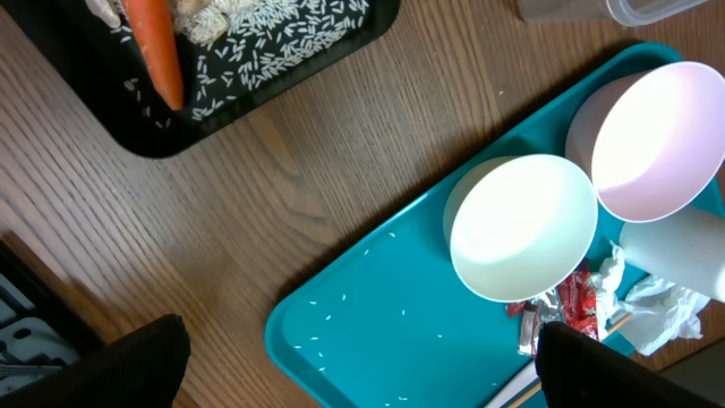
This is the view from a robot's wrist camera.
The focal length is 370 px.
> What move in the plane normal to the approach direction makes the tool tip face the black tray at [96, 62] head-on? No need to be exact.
0.16 metres to the left; 0.05 metres up
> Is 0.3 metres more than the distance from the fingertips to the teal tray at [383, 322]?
yes
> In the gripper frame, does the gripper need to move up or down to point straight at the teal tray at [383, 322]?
down
